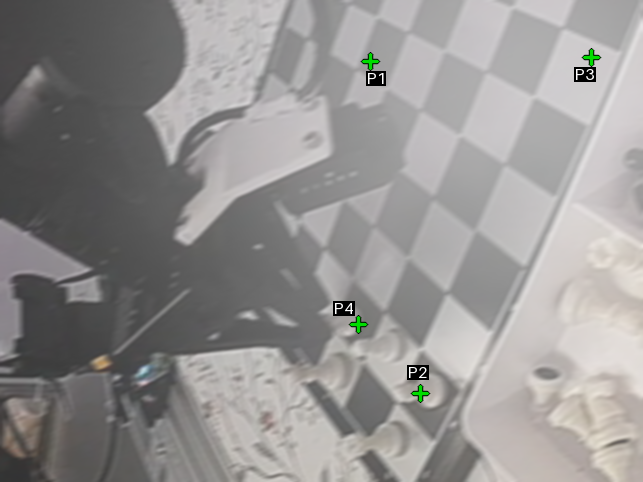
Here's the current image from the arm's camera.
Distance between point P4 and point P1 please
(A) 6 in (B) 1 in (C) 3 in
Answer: A
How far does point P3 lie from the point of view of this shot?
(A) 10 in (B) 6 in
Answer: A
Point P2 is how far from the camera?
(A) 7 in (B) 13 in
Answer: B
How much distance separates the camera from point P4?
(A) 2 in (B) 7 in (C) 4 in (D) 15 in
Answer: D
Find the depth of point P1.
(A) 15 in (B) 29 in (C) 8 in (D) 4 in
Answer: A
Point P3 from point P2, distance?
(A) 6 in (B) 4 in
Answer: A
